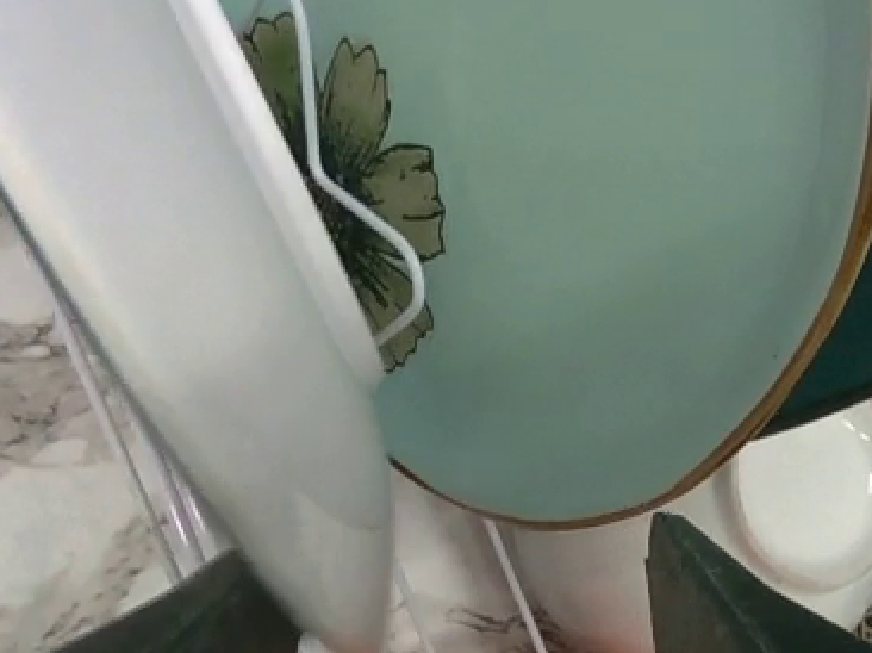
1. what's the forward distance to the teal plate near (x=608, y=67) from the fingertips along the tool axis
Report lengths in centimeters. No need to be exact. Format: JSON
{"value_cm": 8}
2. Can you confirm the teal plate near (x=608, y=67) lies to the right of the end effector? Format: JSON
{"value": true}
